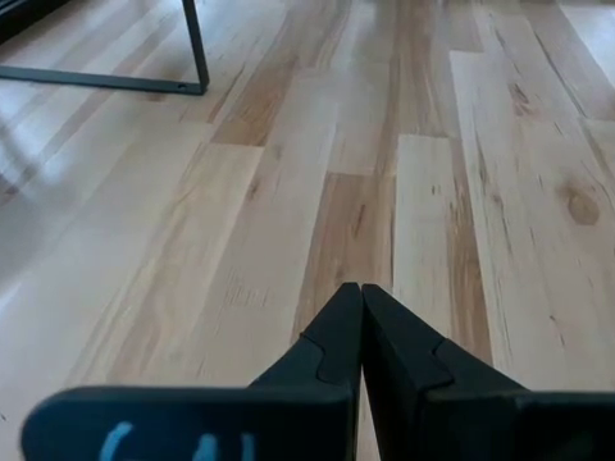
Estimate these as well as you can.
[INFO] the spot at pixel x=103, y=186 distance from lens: 26 cm
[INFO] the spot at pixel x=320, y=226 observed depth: 23 cm
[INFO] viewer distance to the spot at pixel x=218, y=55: 38 cm
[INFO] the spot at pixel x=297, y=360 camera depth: 6 cm
